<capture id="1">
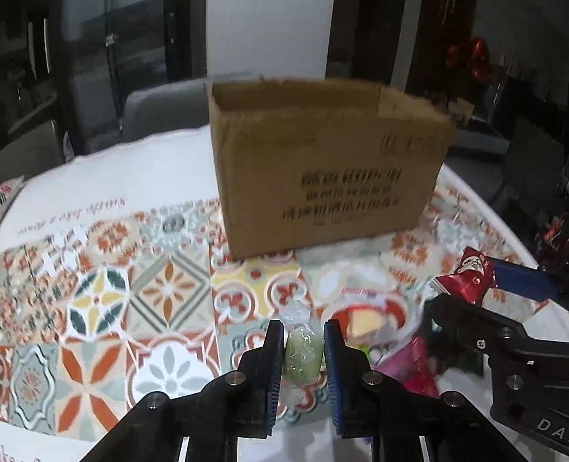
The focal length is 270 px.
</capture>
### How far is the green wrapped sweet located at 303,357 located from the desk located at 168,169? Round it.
41 cm

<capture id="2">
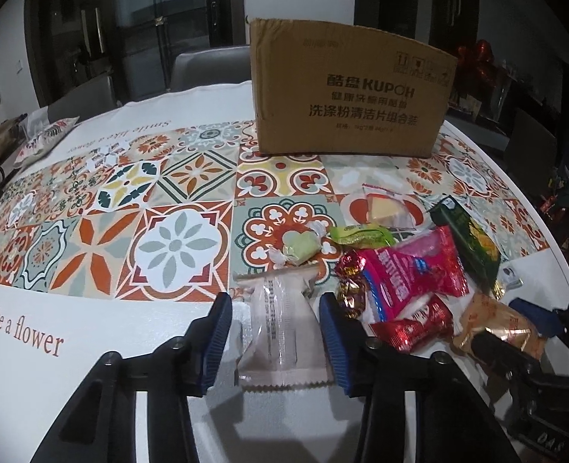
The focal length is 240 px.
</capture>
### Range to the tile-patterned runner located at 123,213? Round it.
20 cm

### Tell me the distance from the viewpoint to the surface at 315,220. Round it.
19 cm

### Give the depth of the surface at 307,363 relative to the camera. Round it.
11 cm

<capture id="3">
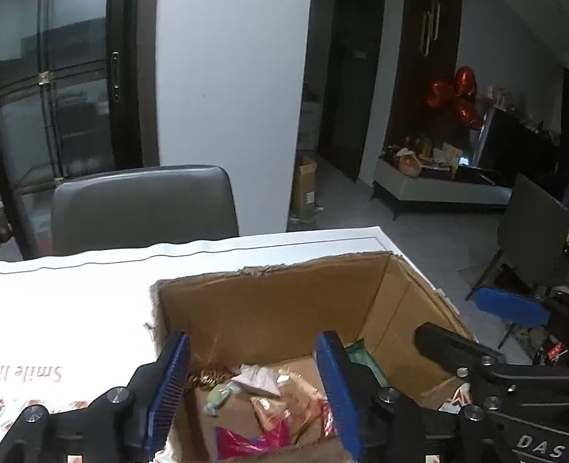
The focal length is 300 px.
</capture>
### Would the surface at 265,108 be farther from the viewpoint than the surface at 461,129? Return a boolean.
false

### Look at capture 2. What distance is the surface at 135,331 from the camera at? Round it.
12 cm

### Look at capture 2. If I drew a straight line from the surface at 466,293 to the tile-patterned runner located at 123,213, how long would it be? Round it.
29 cm

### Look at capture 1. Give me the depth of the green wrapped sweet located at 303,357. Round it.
11 cm

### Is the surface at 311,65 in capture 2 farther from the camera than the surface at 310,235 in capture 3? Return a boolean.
false

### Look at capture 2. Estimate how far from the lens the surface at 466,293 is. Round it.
12 cm

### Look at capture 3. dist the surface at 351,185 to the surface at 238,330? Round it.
264 cm

